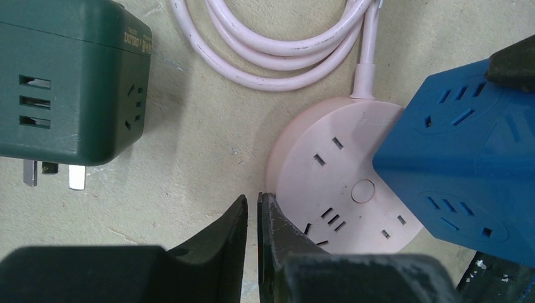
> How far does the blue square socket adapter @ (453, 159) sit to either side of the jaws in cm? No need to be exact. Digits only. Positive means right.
7
